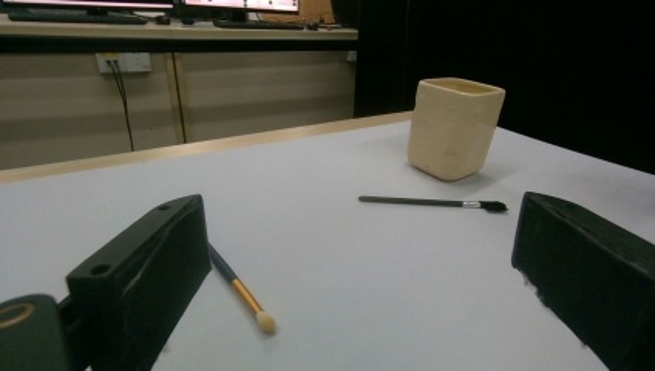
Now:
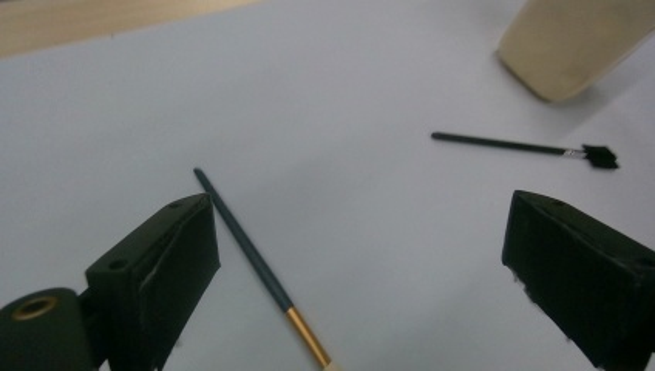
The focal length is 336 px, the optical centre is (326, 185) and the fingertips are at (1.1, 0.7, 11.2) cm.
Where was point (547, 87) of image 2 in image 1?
[442, 169]
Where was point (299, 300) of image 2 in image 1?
[243, 276]
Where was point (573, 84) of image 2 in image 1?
[455, 163]
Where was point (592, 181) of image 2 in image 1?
[489, 219]
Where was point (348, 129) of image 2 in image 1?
[296, 199]
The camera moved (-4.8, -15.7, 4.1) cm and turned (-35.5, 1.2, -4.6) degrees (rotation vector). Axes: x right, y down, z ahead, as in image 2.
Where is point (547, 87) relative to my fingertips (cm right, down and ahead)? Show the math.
Match in image 1: (442, 169)
Lens distortion: small
Corrected for the turn = (442, 169) rotated by (35.5, -1.2, 4.6) degrees = (474, -65)
Shift in y = -65 - 87 = -152 px
Pixels from centre = -65 - 185 = -250 px
Depth = (focal length * move down - pixels from centre * move ahead) / shift = (336 * (-15.7) - (-250) * 4.1) / (-152) = (-5275.2 - (-1025)) / (-152) = -4250.2 / (-152) = 28.0 cm
Right of the camera ≈ 18.7 cm
Down from the camera ≈ -8.3 cm
Offset = (right, down, depth) - fingertips = (18.7, -8.3, 28.0) - (1.1, 0.7, 11.2) = (17.6, -9.0, 16.8) cm
Between the fingers? no
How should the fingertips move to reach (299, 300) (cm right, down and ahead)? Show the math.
Match in image 1: (243, 276)
Lens distortion: small
Corrected for the turn = (243, 276) rotated by (35.5, -1.2, 4.6) degrees = (234, 53)
Shift in y = 53 - 300 = -247 px
Pixels from centre = 53 - 185 = -132 px
Depth = (focal length * move down - pixels from centre * move ahead) / shift = (336 * (-15.7) - (-132) * 4.1) / (-247) = (-5275.2 - (-541.2)) / (-247) = -4734 / (-247) = 19.2 cm
Right of the camera = (x - centre x) * depth / focal length = (299 - 326) * 19.2 / 336 = -1.5 cm
Down from the camera = (y - centre y) * depth / focal length = (300 - 185) * 19.2 / 336 = 6.6 cm
Offset = (right, down, depth) - fingertips = (-1.5, 6.6, 19.2) - (1.1, 0.7, 11.2) = (-2.6, 5.9, 8.0) cm
Between the fingers? no
